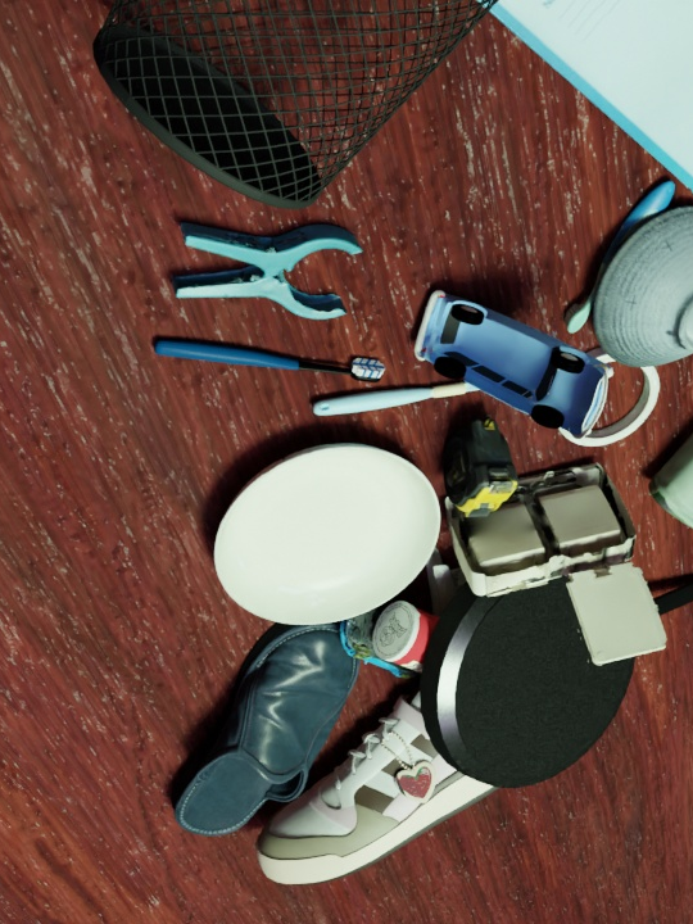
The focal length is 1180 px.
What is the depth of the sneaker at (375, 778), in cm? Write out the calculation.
Opposite edges: (267, 877), (432, 743)
Actual size across the line of sight ≈ 20.1 cm
Size in the image = √((432 - 267)² + (877 - 743)²) = 213 px
Depth = focal length · actual size / size in the image = 1180 · 20.1 / 213 = 111.4 cm
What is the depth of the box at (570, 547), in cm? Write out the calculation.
Opposite edges: (549, 470), (604, 665)
Actual size across the line of sight ≈ 16.4 cm
Size in the image = √((604 - 549)² + (665 - 470)²) = 203 px
Depth = focal length · actual size / size in the image = 1180 · 16.4 / 203 = 95.3 cm
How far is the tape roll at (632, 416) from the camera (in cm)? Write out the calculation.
Opposite edges: (609, 354), (570, 442)
Actual size across the line of sight ≈ 7.9 cm
Size in the image = √((609 - 570)² + (442 - 354)²) = 96 px
Depth = focal length · actual size / size in the image = 1180 · 7.9 / 96 = 97.1 cm
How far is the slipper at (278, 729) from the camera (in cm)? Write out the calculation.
Opposite edges: (322, 624), (217, 836)
Actual size across the line of sight ≈ 20.9 cm
Size in the image = √((322 - 217)² + (836 - 624)²) = 237 px
Depth = focal length · actual size / size in the image = 1180 · 20.9 / 237 = 104.1 cm
